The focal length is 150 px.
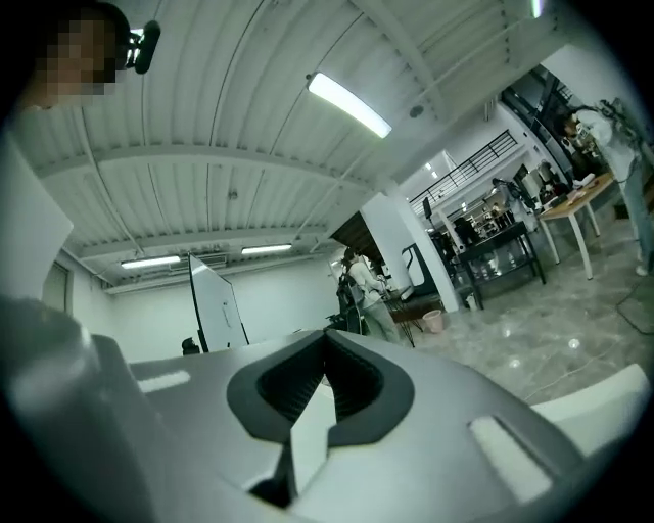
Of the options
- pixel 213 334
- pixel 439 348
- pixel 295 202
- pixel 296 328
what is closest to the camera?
pixel 213 334

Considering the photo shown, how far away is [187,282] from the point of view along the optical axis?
3.05 m

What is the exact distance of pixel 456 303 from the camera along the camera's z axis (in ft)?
6.61

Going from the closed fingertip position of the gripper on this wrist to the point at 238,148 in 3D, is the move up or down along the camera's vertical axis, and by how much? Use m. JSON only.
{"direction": "up", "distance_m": 1.294}

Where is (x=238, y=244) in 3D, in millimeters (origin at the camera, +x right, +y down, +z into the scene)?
(-2101, -283, 3353)

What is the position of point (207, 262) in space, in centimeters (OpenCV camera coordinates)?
(-275.8, 12.5, 304.9)

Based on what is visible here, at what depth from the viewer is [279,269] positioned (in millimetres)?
4674

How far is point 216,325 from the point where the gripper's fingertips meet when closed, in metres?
1.38

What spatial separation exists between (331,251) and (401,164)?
131.79 inches

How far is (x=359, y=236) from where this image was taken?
4547 millimetres

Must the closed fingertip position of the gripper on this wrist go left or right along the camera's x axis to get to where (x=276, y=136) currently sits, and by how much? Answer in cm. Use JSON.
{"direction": "left", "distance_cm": 58.6}

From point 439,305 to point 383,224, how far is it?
2152 mm

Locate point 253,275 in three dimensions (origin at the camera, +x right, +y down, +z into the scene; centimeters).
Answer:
(-212.8, 53.9, 419.9)

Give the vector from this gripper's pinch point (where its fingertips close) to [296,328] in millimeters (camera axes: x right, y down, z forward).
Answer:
(-889, 2032, 4103)

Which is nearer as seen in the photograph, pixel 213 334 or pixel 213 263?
pixel 213 334

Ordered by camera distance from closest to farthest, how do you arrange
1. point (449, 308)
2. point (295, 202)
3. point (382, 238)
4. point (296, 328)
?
1. point (449, 308)
2. point (295, 202)
3. point (382, 238)
4. point (296, 328)

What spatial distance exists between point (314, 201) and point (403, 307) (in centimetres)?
278.0

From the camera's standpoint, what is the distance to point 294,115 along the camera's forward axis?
1.32 metres

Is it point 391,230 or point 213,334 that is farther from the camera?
point 391,230

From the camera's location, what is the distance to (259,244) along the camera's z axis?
3774mm

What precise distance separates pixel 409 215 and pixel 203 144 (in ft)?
10.18

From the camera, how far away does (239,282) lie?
392.7cm

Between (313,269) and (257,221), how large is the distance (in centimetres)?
279.1

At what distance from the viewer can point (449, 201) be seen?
19.407 ft

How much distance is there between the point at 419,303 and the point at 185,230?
4410mm

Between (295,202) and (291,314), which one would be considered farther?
(291,314)

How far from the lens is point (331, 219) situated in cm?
392.5
